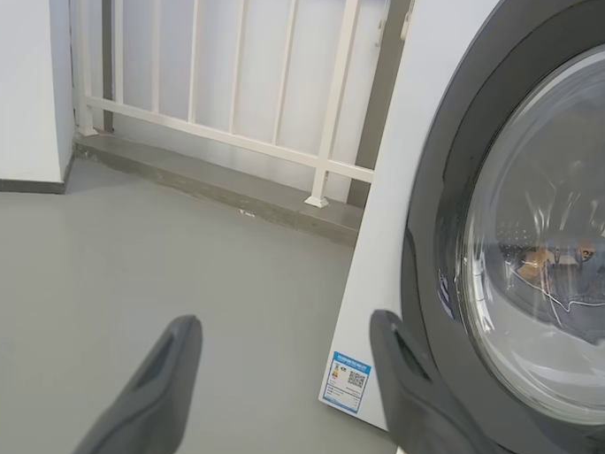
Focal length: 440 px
which one is more distant the point at <144, 275> or the point at <440, 6>
Reply in plain English.
Answer: That's the point at <144, 275>.
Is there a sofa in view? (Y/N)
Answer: N
